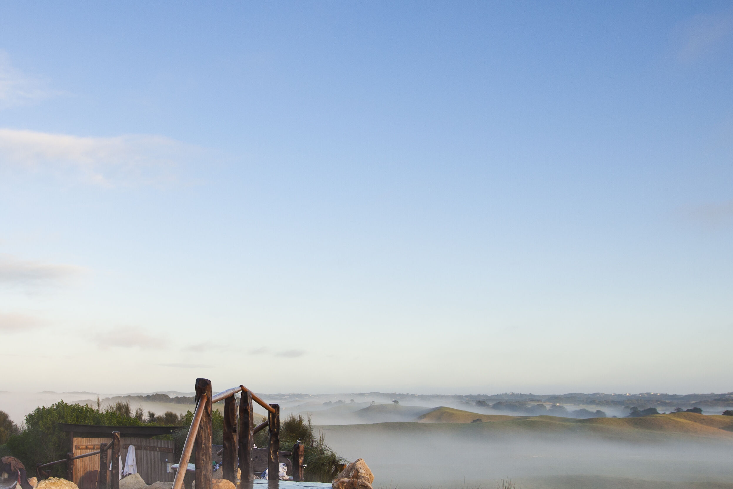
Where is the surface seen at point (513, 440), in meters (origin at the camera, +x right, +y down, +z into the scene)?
(7.58, 10.82, 41.84)

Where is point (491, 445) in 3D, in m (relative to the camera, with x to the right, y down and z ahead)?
(6.21, 10.74, 40.33)

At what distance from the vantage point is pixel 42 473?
1398 centimetres

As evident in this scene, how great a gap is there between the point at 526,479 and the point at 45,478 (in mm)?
16882

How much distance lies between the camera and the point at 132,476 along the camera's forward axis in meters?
12.6

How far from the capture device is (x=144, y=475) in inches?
561

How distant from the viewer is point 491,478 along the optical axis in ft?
85.4

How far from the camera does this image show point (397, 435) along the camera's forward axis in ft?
139

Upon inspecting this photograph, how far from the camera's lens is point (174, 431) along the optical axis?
48.2 feet

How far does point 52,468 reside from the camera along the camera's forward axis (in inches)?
539

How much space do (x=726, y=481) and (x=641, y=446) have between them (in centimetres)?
1519

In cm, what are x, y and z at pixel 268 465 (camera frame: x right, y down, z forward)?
(-187, 421, 1376)

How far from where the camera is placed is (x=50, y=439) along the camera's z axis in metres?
15.8

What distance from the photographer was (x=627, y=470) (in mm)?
30353
